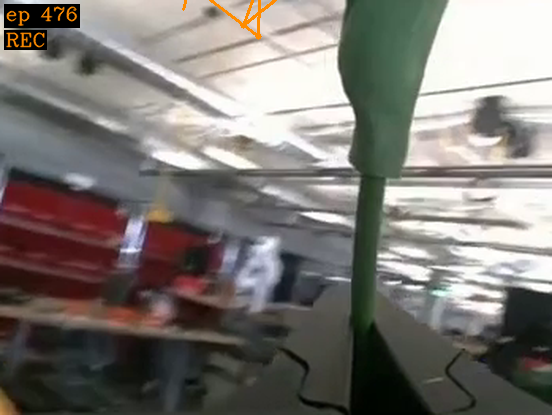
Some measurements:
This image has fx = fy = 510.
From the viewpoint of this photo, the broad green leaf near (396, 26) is 0.08 m away.
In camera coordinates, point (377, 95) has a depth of 0.09 m.
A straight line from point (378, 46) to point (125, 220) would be 4.63 m long.
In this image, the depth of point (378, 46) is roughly 0.09 m.
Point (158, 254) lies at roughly 4.62 m from the camera.
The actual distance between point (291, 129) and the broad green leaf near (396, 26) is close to 5.54 m.
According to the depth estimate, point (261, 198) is 5.72 m from the camera.
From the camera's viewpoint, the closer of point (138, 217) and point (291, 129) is point (138, 217).
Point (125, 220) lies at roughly 4.52 m from the camera.
